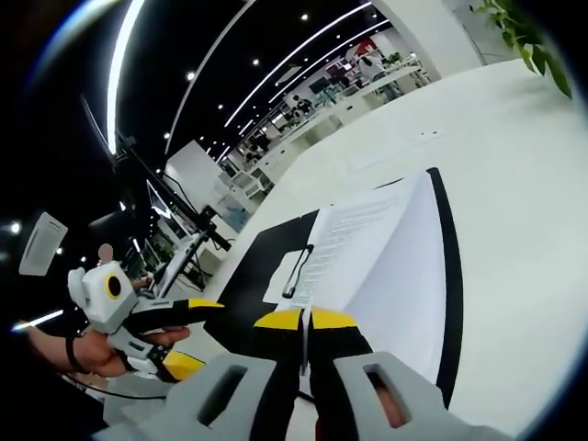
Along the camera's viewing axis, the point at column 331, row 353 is 0.062 metres out.
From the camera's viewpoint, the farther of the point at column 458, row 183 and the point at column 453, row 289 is the point at column 458, row 183.
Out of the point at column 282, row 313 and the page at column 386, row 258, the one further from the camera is the page at column 386, row 258.
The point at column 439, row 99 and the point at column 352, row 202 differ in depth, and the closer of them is the point at column 352, row 202.
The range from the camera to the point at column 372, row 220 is 0.253 metres.
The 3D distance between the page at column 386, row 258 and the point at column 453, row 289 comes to 0.083 metres.
